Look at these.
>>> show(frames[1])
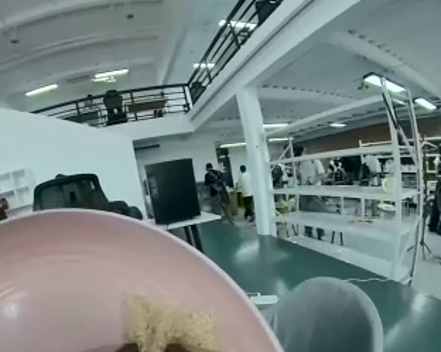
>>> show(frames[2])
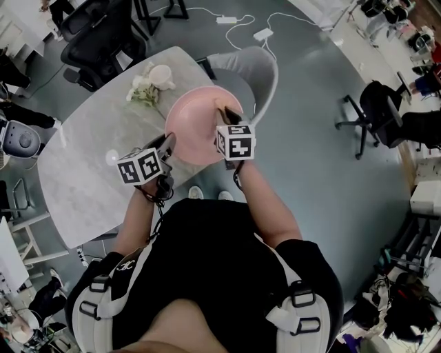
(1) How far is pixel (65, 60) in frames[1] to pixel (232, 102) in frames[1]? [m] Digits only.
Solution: 4.59
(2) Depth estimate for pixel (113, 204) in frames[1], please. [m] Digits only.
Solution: 0.86
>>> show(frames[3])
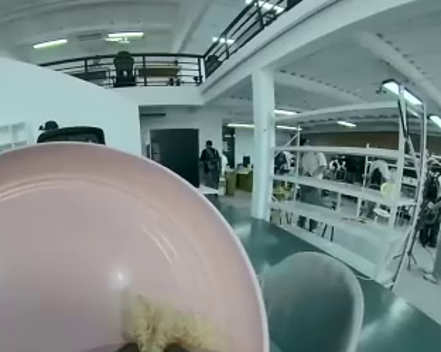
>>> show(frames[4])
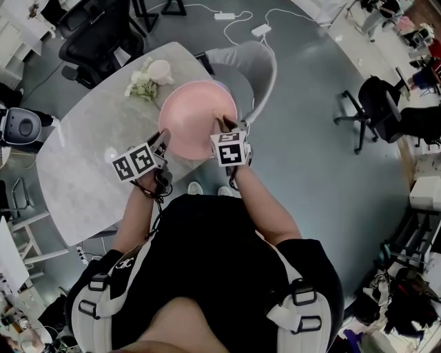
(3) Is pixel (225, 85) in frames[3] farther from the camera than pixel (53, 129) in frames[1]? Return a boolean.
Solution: True
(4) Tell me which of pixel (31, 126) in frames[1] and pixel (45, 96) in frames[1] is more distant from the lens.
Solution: pixel (45, 96) in frames[1]
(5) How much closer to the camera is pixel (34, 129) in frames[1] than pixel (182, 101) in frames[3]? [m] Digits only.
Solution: 2.65
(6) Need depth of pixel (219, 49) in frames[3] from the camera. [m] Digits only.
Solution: 4.84
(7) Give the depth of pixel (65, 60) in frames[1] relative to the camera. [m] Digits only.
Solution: 4.72
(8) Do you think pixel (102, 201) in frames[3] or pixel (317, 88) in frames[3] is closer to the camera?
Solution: pixel (102, 201) in frames[3]
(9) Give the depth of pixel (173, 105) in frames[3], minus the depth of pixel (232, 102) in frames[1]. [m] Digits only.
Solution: 1.15
